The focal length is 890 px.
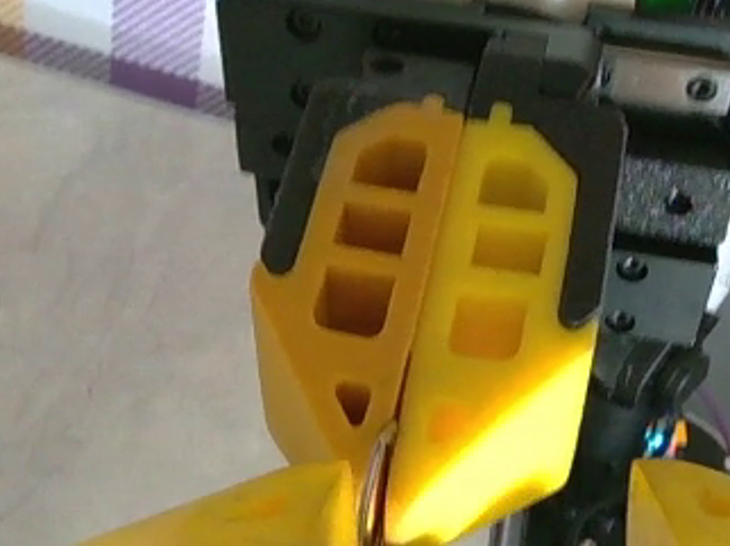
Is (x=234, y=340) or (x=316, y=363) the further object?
(x=234, y=340)

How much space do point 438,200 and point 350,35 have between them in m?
0.043

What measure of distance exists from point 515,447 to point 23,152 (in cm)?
66.7

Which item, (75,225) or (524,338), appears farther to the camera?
(75,225)

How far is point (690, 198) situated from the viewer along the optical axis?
0.164 m

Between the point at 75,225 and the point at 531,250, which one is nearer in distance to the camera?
the point at 531,250

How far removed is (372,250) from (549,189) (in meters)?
0.028

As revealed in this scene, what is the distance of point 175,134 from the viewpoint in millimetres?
769

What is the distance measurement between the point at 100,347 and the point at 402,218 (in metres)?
0.480

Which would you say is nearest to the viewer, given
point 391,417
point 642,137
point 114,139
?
point 391,417

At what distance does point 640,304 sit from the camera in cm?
17.9

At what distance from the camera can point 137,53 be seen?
867mm

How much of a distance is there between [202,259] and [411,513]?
1.822 feet

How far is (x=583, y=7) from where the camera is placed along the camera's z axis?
163 mm

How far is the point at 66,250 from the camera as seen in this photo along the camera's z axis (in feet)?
2.096

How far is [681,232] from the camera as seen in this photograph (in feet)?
0.555

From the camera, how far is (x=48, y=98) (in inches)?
30.65

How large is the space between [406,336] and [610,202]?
3.7 cm

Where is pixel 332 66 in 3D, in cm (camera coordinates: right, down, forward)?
(-0.6, -3.8, 16.3)

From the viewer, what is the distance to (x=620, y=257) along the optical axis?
0.173 meters

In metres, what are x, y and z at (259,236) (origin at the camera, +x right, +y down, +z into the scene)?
(-0.077, -0.028, 0.685)

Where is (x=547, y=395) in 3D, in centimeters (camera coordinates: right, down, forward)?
(2.4, 1.6, 11.8)

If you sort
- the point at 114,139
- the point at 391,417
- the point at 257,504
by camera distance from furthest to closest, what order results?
the point at 114,139 → the point at 391,417 → the point at 257,504
